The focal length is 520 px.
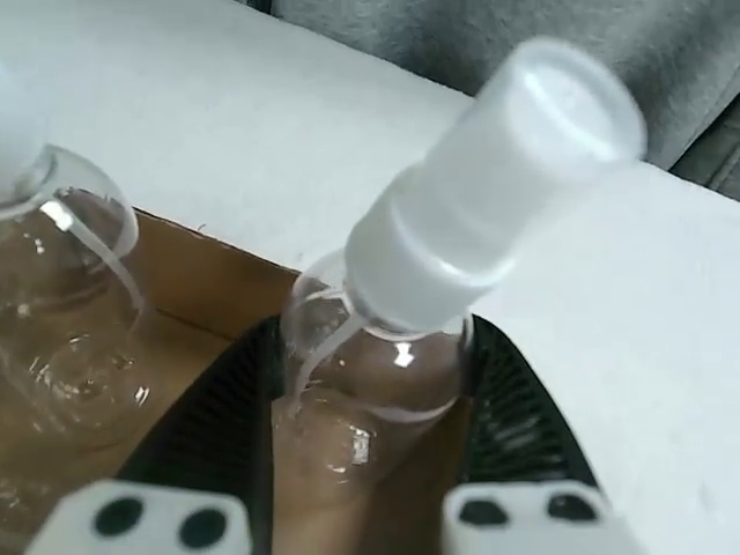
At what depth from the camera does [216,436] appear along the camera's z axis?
0.093 meters

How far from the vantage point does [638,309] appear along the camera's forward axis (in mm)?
201

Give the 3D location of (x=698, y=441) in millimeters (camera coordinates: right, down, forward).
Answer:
(108, 55, 177)

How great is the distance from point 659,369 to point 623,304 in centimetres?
2.7

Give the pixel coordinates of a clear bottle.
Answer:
[428, 278]

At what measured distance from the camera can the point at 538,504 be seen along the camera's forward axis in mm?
77

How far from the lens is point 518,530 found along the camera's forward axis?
0.072 meters

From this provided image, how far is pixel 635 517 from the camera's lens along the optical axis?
16.1cm

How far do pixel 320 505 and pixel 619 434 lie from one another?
101 mm

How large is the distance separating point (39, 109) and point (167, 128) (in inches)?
1.87

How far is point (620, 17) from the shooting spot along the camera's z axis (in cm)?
25.8

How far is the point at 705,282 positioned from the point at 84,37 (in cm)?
28.0

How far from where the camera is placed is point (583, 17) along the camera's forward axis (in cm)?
26.2

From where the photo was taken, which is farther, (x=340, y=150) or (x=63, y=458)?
(x=340, y=150)

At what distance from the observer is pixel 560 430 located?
0.095 metres

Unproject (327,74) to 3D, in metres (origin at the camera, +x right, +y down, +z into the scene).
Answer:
(-0.024, -0.093, 0.238)

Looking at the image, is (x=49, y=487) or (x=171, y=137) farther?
(x=171, y=137)

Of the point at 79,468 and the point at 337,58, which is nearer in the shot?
the point at 79,468
